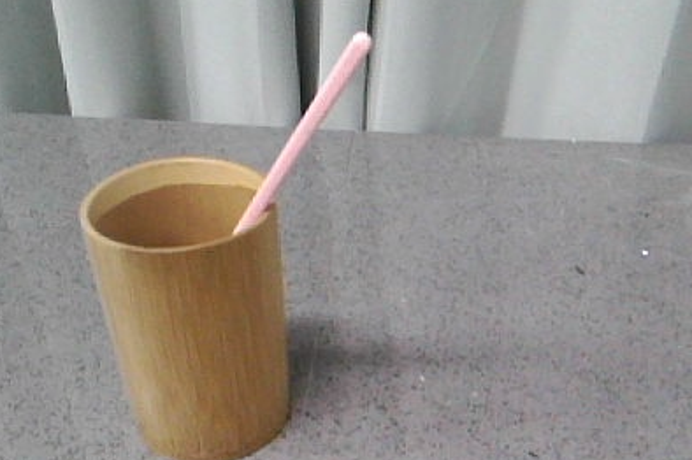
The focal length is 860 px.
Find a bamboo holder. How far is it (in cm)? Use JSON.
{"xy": [190, 292], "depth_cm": 35.9}
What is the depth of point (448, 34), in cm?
69.0
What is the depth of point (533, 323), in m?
0.529
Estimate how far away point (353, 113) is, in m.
0.725
